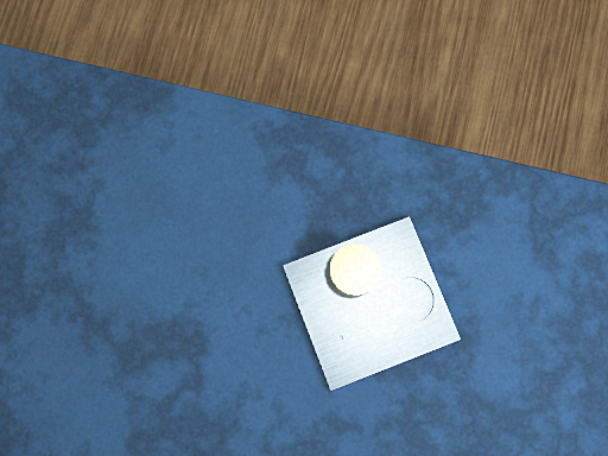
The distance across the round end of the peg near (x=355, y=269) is 47mm.
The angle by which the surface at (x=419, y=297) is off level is 0°.
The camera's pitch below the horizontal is 81°.
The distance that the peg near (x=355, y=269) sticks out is 32mm.
